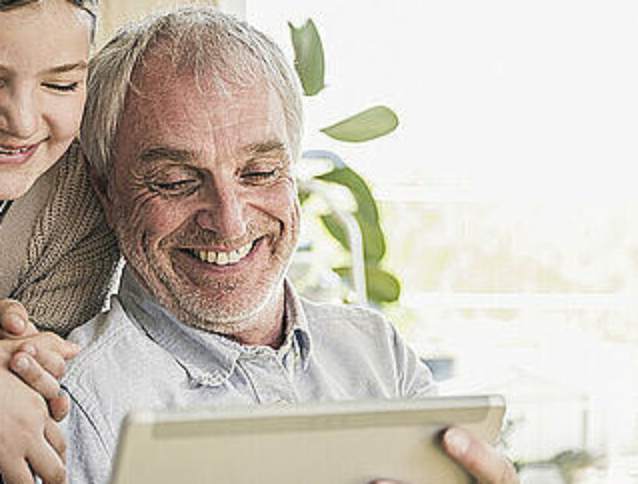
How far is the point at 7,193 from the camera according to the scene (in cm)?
127

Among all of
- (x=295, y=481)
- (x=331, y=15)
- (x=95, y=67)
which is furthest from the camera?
(x=331, y=15)

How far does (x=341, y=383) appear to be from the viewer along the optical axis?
4.51 ft

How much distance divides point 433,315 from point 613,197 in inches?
24.8

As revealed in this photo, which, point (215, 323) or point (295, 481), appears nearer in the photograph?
point (295, 481)

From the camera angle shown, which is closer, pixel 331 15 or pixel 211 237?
pixel 211 237

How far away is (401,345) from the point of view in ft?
4.73

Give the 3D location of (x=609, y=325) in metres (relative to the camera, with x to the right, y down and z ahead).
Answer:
(0.85, 0.24, 3.87)

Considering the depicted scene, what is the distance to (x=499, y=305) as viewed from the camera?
3.83 meters

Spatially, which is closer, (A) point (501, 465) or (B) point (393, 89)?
(A) point (501, 465)

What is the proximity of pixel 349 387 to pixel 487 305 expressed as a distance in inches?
98.1

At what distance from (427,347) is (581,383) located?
18.9 inches

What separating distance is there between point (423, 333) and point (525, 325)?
0.31m

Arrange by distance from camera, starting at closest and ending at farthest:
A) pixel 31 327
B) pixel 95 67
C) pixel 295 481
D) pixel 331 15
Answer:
pixel 295 481
pixel 31 327
pixel 95 67
pixel 331 15

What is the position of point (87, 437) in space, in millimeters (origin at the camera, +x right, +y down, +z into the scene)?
(-201, 169, 1156)

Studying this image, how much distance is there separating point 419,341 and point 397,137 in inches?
22.8

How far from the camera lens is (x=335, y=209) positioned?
267cm

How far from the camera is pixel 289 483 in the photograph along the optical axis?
89cm

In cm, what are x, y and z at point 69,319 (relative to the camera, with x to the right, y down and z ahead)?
(-24, 7, 129)

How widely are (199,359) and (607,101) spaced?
2.79m

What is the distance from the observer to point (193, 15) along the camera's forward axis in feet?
4.34

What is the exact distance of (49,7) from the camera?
1.26 m

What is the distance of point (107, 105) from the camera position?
132 cm
